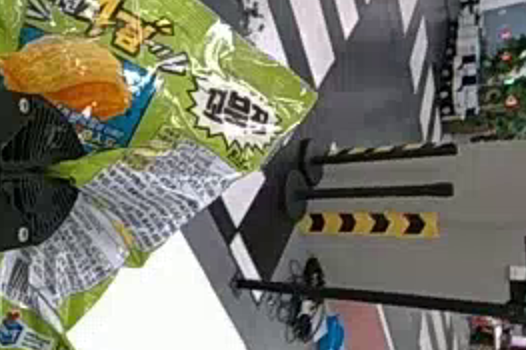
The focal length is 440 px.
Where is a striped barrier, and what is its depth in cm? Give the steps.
Position in the image: (379, 225)
Edges: (301, 225), (437, 225)
Span in the image = 437 - 301 = 136 px
Actual span ~ 77.3 cm
Distance from the camera = focal length * actual span / span in the image = 440 * 77.3 / 136 = 250.1 cm
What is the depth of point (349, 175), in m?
3.057
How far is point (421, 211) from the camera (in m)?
2.506
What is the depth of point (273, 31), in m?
2.599
